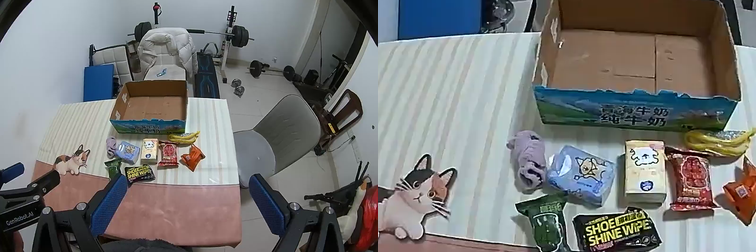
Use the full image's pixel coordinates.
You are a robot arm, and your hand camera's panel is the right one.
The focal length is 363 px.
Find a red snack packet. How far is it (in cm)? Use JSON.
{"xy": [691, 180], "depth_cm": 57.0}
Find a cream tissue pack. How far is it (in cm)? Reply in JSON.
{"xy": [645, 174], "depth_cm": 56.0}
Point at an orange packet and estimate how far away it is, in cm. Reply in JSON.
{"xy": [749, 191], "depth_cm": 54.9}
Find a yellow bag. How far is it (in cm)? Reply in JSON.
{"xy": [721, 139], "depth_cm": 59.9}
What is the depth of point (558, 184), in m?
0.568
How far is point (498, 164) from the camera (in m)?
0.620
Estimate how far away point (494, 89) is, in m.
0.691
